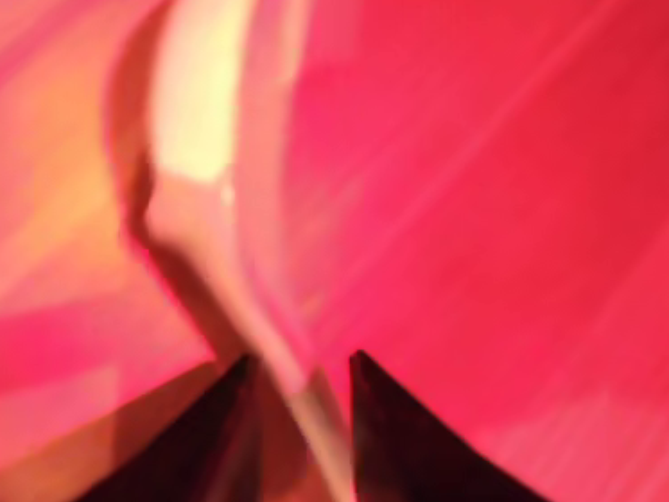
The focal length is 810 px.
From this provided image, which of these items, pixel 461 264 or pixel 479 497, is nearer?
pixel 479 497

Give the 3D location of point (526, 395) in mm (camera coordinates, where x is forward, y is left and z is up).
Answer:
(177, -40, -31)

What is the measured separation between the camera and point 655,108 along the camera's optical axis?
0.645 feet

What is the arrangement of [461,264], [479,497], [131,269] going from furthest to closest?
[461,264] → [131,269] → [479,497]

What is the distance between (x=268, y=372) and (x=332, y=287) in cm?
2.1

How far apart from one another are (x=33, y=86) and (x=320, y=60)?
56mm

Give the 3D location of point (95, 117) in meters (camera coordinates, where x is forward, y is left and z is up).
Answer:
(0.143, 0.043, 0.024)

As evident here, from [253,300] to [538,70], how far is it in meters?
0.09

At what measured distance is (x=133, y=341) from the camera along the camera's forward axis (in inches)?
5.67

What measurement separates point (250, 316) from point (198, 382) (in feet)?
0.05

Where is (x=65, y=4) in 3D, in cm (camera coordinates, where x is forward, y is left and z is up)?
(14.2, 4.8, 4.5)

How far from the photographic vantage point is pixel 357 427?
0.12 m

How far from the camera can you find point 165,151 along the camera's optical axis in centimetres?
14.2

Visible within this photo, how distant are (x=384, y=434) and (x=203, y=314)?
5.6 cm

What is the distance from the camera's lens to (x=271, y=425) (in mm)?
153

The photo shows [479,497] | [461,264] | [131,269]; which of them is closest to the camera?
[479,497]

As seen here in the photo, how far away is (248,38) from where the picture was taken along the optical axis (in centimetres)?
14.7

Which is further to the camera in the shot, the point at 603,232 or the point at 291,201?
the point at 603,232

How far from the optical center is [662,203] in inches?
7.71

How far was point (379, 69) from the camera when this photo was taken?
6.59 inches

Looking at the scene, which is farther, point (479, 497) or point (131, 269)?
point (131, 269)

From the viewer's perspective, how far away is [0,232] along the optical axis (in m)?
0.14
